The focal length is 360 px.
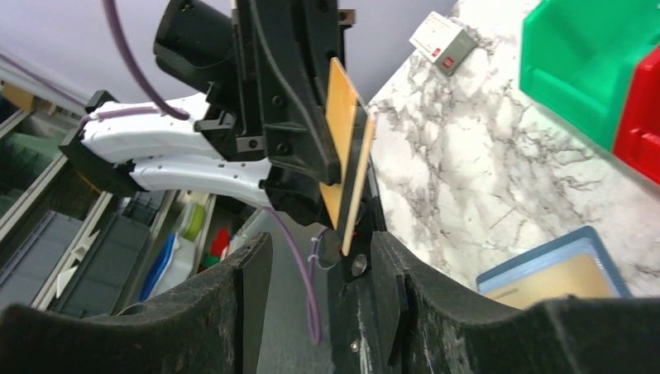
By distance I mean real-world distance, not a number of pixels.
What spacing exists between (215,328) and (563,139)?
33.3 cm

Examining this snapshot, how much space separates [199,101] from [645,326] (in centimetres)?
40.6

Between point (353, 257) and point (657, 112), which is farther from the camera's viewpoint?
point (353, 257)

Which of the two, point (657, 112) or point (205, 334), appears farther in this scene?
point (657, 112)

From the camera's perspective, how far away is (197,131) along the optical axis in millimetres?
373

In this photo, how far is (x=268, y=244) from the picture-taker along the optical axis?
0.137m

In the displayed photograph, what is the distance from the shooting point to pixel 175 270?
210.1cm

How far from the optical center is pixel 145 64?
653 mm

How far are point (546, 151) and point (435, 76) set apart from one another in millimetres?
250

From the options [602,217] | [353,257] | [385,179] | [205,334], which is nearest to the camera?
[205,334]

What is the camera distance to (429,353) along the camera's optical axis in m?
0.065

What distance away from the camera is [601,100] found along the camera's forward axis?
292 millimetres

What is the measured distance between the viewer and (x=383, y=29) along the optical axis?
2.069ft

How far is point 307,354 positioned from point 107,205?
2.094 meters

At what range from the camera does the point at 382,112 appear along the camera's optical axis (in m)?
0.620

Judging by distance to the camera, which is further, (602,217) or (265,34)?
(602,217)

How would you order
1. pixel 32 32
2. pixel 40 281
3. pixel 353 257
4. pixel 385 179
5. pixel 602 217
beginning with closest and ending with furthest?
1. pixel 602 217
2. pixel 353 257
3. pixel 385 179
4. pixel 32 32
5. pixel 40 281

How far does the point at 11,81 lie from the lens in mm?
672

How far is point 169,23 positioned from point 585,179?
343mm

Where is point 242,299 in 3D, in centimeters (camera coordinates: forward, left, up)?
(10.1, 2.5, -3.2)

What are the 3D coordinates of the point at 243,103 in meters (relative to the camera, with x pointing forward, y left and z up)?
(0.238, 0.057, 0.055)

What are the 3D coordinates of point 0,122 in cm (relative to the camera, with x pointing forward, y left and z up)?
(220.0, 198.8, 39.2)

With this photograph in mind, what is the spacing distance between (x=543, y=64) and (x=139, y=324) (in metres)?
0.363
